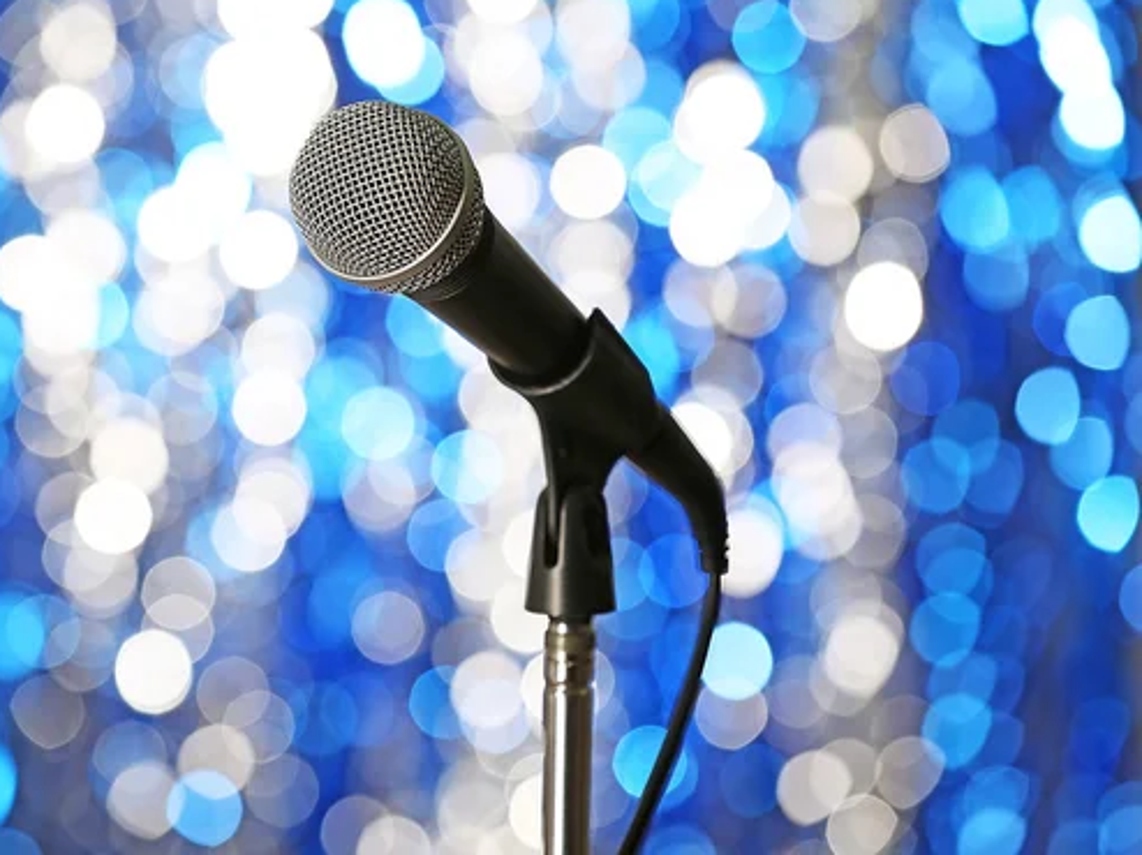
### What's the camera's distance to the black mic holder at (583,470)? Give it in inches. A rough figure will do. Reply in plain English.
The picture puts the black mic holder at (583,470) at a depth of 22 inches.

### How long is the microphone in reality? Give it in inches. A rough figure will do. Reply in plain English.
The longest visible dimension of the microphone is 6 inches.

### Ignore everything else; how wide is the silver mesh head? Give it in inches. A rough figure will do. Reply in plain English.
For the silver mesh head, the width is 2 inches.

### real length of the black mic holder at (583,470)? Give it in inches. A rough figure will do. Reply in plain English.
Physically, the black mic holder at (583,470) is about 3 inches in length.

